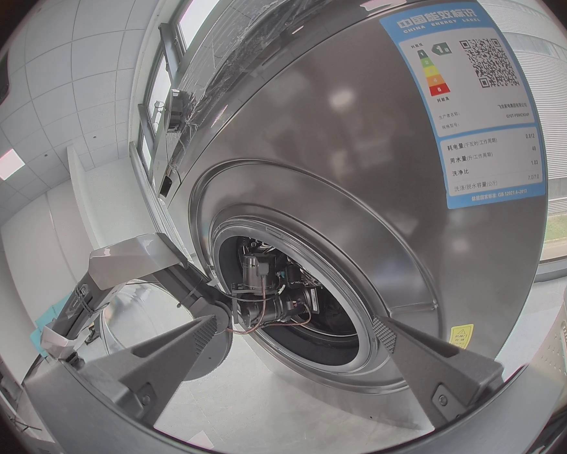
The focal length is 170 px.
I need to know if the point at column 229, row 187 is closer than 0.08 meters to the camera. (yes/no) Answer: No
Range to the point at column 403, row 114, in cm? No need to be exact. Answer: 6 centimeters
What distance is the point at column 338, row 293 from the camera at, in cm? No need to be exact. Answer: 15 centimeters
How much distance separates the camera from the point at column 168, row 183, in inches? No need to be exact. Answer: 12 inches
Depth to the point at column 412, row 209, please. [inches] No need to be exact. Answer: 3 inches
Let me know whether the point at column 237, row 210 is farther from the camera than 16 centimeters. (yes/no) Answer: Yes
